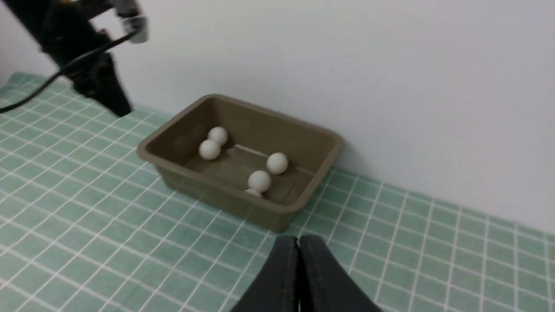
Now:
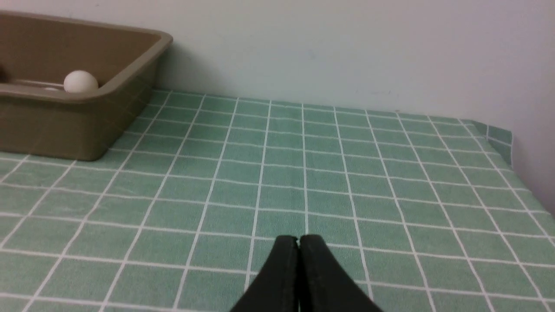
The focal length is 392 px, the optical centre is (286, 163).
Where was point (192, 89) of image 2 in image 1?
[348, 170]
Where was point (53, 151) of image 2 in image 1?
[258, 223]
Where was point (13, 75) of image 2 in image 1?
[235, 141]
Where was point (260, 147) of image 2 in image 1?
[388, 242]
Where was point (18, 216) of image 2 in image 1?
[239, 271]
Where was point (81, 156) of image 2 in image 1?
[273, 229]
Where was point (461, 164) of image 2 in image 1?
[554, 297]
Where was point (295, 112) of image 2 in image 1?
[424, 208]
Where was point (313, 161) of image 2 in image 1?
[426, 266]
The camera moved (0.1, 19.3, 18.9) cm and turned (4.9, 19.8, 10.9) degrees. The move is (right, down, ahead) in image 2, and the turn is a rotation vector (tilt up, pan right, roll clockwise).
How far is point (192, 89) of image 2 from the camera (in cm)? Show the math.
Same point in image 1: (348, 170)
Lens distortion: small
With the camera's turn undone = (348, 170) rotated by (-4.9, -19.8, -10.9) degrees = (215, 205)
Disparity in y = 205 - 89 = 116 px
Pixels from centre = 205 - 163 = 42 px
Depth = (focal length · move down - pixels from centre · move ahead) / disparity = (392 · 19.3 - 42 · 18.9) / 116 = (7565.6 - 793.8) / 116 = 6771.8 / 116 = 58.4 cm
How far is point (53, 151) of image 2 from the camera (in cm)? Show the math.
Same point in image 1: (258, 223)
Lens distortion: small
With the camera's turn undone = (258, 223) rotated by (-4.9, -19.8, -10.9) degrees = (129, 283)
Disparity in y = 283 - 151 = 132 px
Pixels from centre = 283 - 163 = 120 px
Depth = (focal length · move down - pixels from centre · move ahead) / disparity = (392 · 19.3 - 120 · 18.9) / 132 = (7565.6 - 2268) / 132 = 5297.6 / 132 = 40.1 cm
